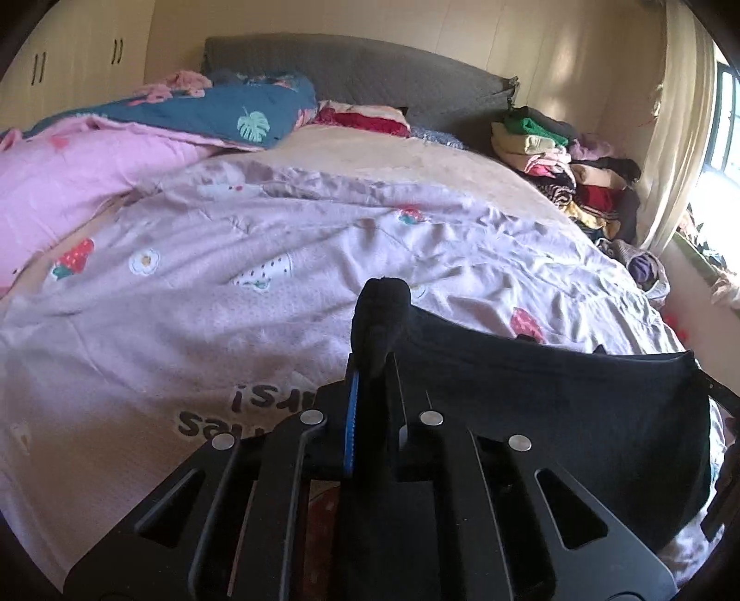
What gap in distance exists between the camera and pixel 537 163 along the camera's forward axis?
3.993 feet

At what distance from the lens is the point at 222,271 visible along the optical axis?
0.832 feet

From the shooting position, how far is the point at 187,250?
0.265 metres

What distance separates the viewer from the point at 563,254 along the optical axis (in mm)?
484

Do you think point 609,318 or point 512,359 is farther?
point 609,318

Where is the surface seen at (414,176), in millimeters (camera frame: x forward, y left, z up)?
(718, -122, 318)

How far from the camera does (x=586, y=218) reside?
126.4 cm

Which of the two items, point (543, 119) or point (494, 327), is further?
point (543, 119)

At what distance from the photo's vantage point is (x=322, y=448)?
0.220 ft

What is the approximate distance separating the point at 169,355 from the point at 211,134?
0.631 metres

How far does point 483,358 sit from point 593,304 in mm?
352

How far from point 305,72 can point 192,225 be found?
1.679 meters

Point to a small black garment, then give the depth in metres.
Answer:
(578, 407), 0.162 metres

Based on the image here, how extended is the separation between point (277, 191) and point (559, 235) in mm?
568

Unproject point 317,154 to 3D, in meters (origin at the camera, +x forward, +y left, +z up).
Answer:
(0.735, 0.147, 0.399)

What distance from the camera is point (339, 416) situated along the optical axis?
0.078 metres

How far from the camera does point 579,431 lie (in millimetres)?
147

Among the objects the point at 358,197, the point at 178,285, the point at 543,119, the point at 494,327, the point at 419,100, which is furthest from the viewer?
the point at 419,100
